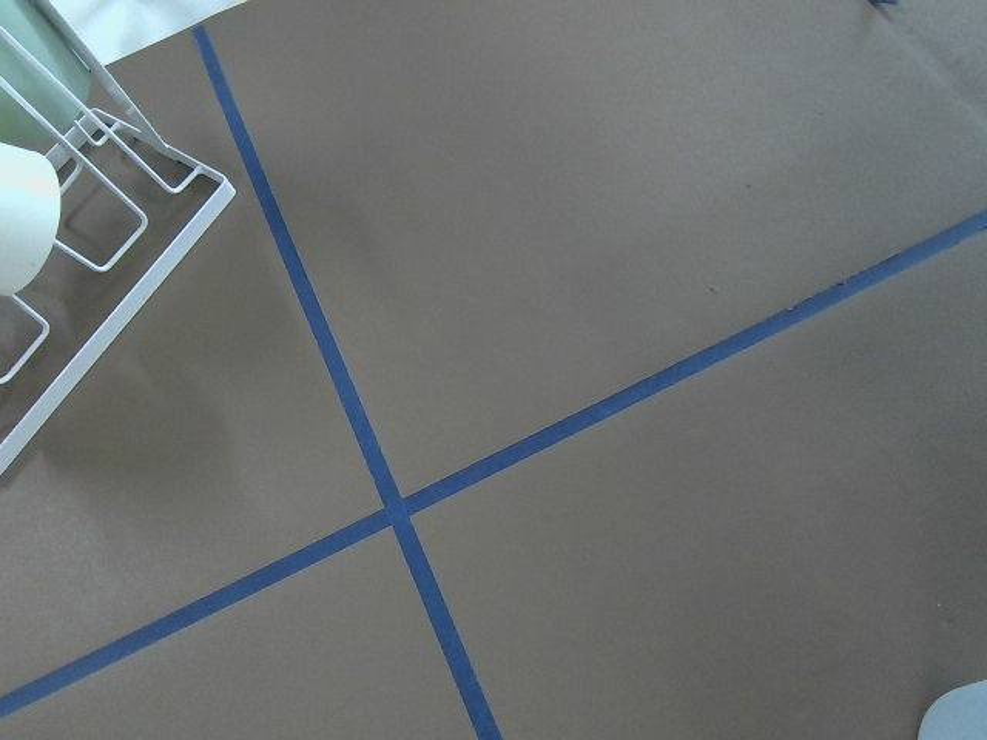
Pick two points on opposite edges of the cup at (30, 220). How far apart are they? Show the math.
Physical span ~ 6.5 cm
Edges: (30, 151), (30, 281)
Apparent span = 281 - 151 = 130 px
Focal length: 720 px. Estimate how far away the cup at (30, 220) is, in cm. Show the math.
Depth = focal length * physical span / apparent span = 720 * 6.5 / 130 = 36.0 cm
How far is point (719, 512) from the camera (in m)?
0.35
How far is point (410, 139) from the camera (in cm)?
45.9
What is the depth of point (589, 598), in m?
0.34
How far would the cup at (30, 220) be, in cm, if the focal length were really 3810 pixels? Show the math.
Depth = focal length * physical span / apparent span = 3810 * 6.5 / 130 = 190.5 cm
